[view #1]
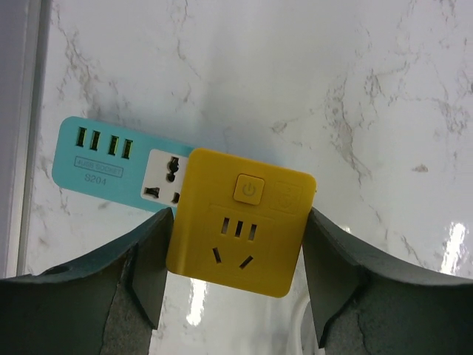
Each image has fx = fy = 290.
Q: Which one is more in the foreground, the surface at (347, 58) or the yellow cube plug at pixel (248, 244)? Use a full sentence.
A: Depth-wise, of the surface at (347, 58) and the yellow cube plug at pixel (248, 244), the nearer is the yellow cube plug at pixel (248, 244).
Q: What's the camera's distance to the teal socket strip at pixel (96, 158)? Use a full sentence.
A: From the lens, the teal socket strip at pixel (96, 158) is about 18.2 centimetres away.
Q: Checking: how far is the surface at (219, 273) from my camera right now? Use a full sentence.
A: Judging by eye, the surface at (219, 273) is 12.9 centimetres from the camera.
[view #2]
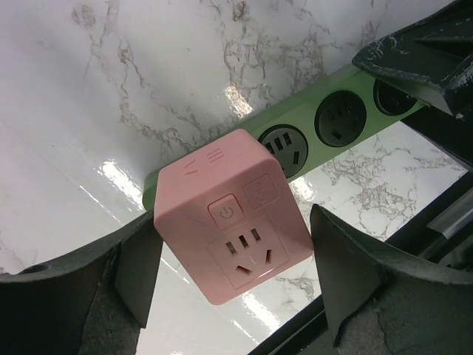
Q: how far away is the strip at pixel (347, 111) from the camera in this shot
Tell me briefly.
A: The strip at pixel (347, 111) sits 19.0 centimetres from the camera.
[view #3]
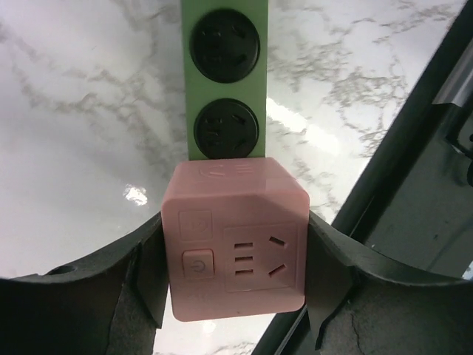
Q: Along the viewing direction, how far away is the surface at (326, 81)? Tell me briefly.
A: The surface at (326, 81) sits 20.6 centimetres from the camera.
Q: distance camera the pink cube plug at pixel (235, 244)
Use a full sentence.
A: The range from the camera to the pink cube plug at pixel (235, 244) is 11.6 centimetres.
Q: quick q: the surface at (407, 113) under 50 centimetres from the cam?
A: Yes.
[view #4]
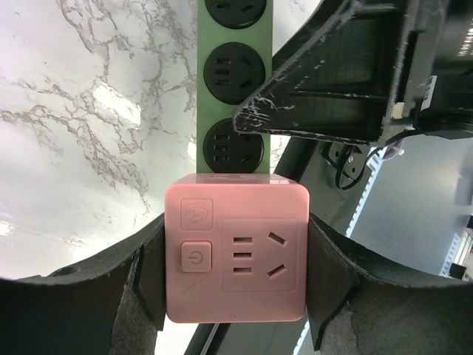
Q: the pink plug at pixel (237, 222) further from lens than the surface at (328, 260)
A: Yes.
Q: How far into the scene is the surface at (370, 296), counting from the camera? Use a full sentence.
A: The range from the camera to the surface at (370, 296) is 6.3 centimetres.
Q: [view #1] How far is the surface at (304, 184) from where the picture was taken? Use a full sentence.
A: The distance between the lens and the surface at (304, 184) is 13.0 centimetres.
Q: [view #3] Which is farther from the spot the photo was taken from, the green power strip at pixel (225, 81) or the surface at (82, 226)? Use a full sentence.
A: In terms of distance to the camera, between the green power strip at pixel (225, 81) and the surface at (82, 226) the larger belongs to the surface at (82, 226).
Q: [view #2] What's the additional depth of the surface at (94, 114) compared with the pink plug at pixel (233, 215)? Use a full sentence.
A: Along the optical axis, the surface at (94, 114) is offset behind the pink plug at pixel (233, 215) by 6.1 centimetres.
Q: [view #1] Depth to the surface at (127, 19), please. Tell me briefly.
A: The depth of the surface at (127, 19) is 20.9 centimetres.
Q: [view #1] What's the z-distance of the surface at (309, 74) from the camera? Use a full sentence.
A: The surface at (309, 74) appears at a camera distance of 21.0 centimetres.
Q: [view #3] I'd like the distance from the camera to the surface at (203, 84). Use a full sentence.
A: Relative to the camera, the surface at (203, 84) sits at a depth of 15.5 centimetres.
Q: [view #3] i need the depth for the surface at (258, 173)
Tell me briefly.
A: The surface at (258, 173) is at a depth of 13.5 centimetres.
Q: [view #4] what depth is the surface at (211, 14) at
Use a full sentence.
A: From where the picture was taken, the surface at (211, 14) is about 16.9 centimetres away.
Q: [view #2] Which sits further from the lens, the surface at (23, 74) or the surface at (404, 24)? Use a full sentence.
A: Of the surface at (404, 24) and the surface at (23, 74), the one with the larger depth is the surface at (404, 24).
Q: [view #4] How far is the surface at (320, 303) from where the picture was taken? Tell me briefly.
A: The depth at the surface at (320, 303) is 10.2 centimetres.
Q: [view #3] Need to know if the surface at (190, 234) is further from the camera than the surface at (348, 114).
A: No.
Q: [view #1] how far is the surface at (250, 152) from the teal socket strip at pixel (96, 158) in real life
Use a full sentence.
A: The Euclidean distance from the teal socket strip at pixel (96, 158) to the surface at (250, 152) measures 10.5 centimetres.
